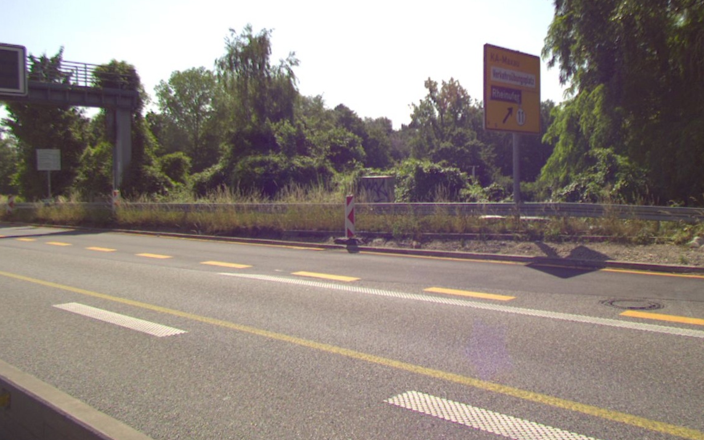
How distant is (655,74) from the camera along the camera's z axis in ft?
69.6

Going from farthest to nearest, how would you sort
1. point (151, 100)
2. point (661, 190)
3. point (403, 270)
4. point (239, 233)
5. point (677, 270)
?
1. point (151, 100)
2. point (239, 233)
3. point (661, 190)
4. point (403, 270)
5. point (677, 270)

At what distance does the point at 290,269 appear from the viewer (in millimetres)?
11865

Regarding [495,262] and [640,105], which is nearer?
[495,262]

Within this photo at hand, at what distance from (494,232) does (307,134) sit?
1634 cm

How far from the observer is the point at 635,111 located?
19.6 meters

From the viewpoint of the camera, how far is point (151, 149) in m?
30.7

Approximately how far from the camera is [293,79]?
33804mm

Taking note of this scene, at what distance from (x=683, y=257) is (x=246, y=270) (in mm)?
8168

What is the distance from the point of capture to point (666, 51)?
72.5 ft

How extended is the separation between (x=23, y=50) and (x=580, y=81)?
73.5 feet

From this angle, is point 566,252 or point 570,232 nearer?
point 566,252

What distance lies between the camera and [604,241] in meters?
12.8

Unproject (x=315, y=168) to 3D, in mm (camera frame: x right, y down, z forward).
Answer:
(-1563, -2228, 27365)

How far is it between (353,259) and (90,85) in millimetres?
20689

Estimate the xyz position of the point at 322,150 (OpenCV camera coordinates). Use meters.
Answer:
(-1.40, -3.30, 29.93)

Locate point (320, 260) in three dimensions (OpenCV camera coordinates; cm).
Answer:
(-64, 82, 1320)

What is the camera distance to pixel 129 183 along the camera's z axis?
28.9 m

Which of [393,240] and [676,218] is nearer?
[676,218]

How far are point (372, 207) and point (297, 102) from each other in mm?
19538

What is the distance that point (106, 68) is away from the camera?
28.4m

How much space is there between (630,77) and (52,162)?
26.6 m

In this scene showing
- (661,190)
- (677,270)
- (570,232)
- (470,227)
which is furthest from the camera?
(661,190)
